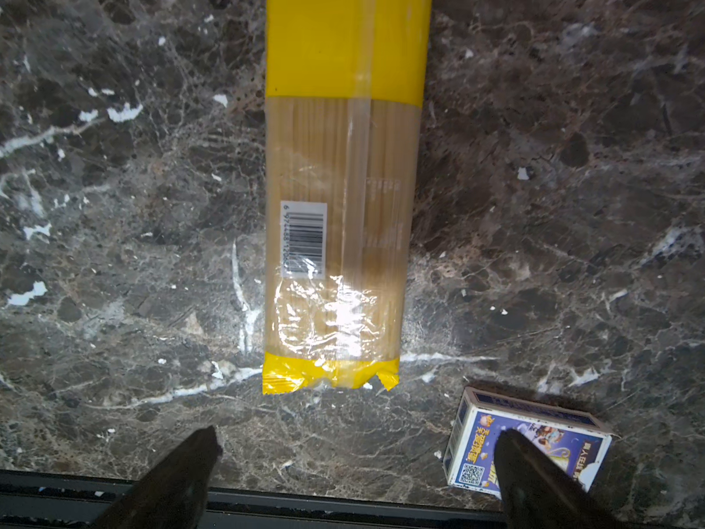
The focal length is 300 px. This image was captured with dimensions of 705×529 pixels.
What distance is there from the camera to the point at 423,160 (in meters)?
0.174

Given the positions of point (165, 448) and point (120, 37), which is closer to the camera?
point (120, 37)

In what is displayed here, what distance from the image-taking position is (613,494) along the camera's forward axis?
21.5cm

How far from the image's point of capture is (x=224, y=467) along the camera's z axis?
0.726 feet

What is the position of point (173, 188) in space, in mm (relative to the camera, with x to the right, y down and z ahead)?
(-108, -42, 181)

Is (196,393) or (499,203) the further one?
(196,393)

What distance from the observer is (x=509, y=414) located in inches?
7.26

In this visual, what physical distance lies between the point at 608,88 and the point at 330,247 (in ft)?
0.564

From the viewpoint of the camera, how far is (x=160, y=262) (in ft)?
0.624

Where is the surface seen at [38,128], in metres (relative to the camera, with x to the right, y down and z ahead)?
(-0.184, -0.074, 0.176)

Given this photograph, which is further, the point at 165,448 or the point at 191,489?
the point at 165,448

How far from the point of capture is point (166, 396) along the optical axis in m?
0.210

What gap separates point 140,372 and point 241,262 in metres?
0.108

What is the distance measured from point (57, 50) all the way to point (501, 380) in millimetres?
325

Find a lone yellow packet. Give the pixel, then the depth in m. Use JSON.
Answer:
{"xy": [337, 183], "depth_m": 0.152}

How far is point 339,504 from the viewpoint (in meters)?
0.225

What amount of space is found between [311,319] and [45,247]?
180mm

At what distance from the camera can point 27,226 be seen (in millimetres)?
188
